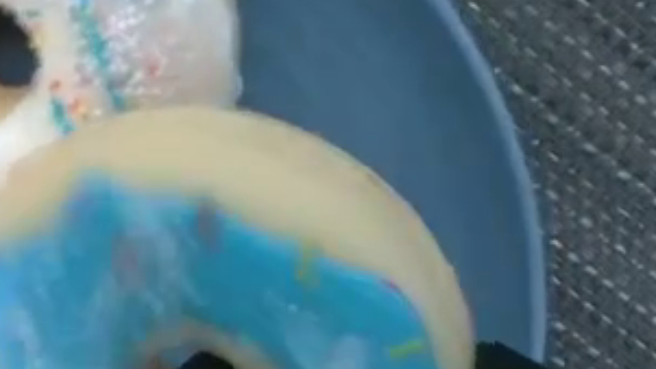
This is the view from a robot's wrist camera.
What distance separates point (288, 243) from the camera? Answer in centimeters. Return JSON.
Answer: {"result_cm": 8.9}
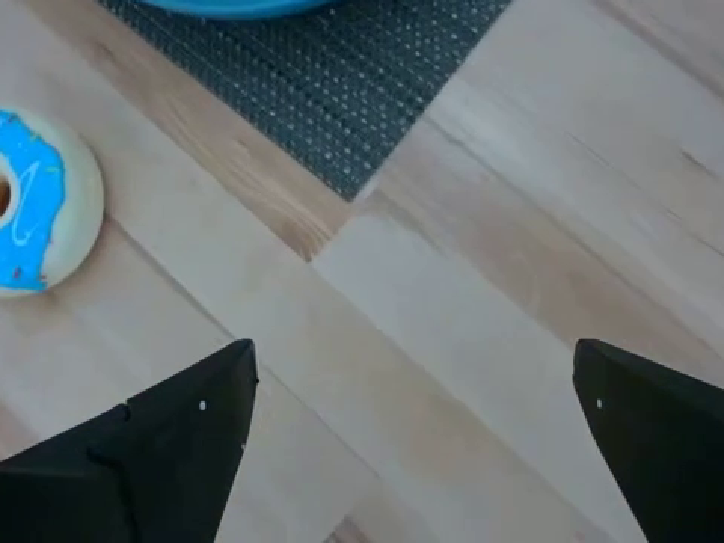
What distance separates point (183, 516) from the camera? Answer in centimeters. Return JSON.
Answer: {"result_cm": 7.4}
